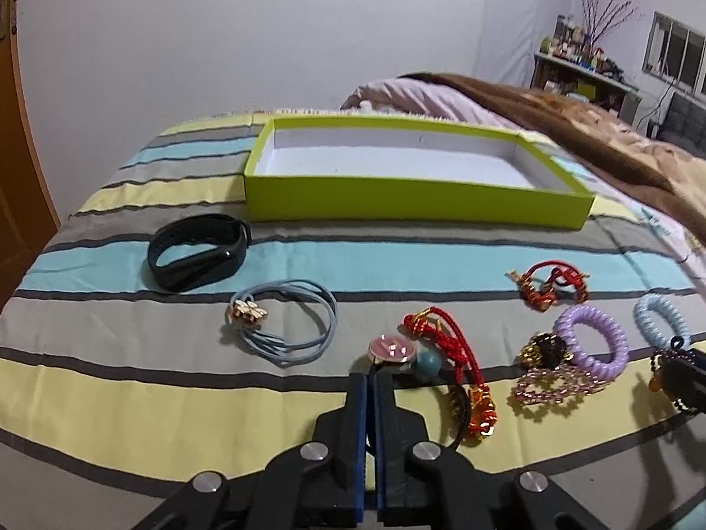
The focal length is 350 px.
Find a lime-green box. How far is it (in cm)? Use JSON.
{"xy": [352, 166], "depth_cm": 29.7}
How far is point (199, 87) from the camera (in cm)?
94.9
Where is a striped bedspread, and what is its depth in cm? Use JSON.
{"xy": [106, 389], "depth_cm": 12.4}
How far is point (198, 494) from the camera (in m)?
0.06
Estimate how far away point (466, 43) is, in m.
1.44
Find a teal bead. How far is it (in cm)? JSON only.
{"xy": [427, 363], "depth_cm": 14.4}
